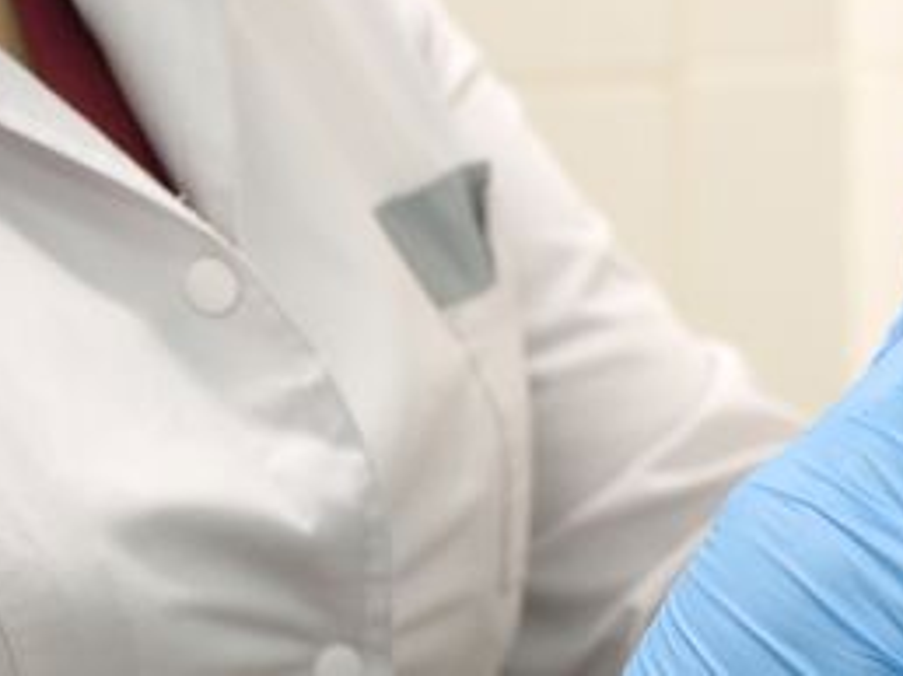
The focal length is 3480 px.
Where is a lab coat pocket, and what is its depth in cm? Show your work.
Location: (477, 327)
Opposite edges: (439, 180), (509, 628)
Size in pixels = √((509 − 439)² + (628 − 180)²) = 453 px
Physical size ≈ 11.0 cm
Distance = focal length × physical size ÷ size in pixels = 3480 × 11.0 ÷ 453 = 84.5 cm
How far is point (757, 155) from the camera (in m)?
1.121
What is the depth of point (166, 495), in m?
0.730
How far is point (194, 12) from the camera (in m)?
0.822
